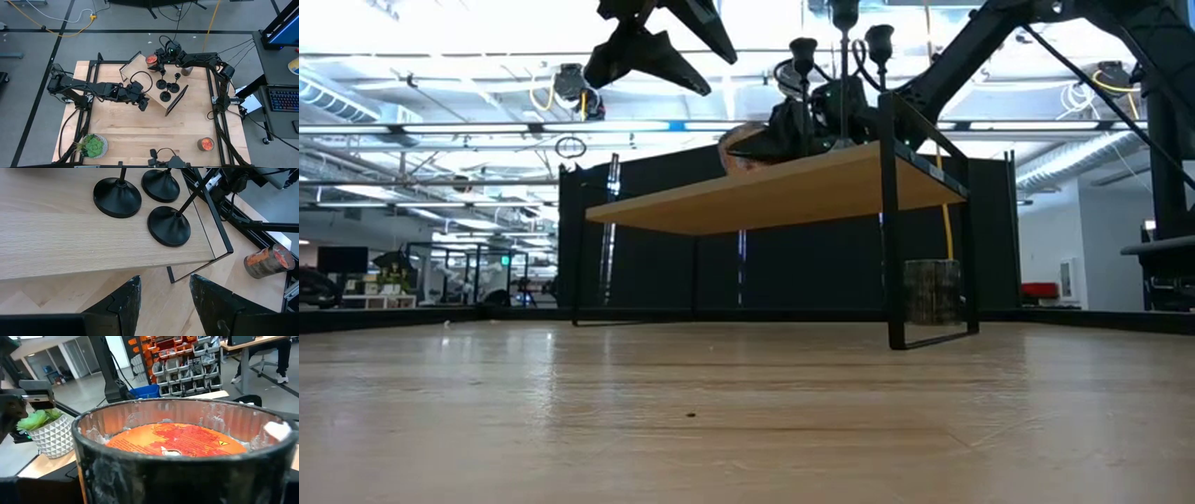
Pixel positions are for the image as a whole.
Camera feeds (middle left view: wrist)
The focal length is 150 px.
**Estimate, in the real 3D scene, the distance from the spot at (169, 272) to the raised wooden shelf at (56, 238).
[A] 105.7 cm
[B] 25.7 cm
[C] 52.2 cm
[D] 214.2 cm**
[B] 25.7 cm

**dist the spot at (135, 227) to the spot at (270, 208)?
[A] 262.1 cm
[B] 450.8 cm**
[A] 262.1 cm

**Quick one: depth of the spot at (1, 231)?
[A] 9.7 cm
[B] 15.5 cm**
[B] 15.5 cm

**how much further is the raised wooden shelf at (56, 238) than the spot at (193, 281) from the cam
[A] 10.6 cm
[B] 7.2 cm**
[B] 7.2 cm

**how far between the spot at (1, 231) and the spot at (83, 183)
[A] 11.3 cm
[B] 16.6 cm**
[A] 11.3 cm

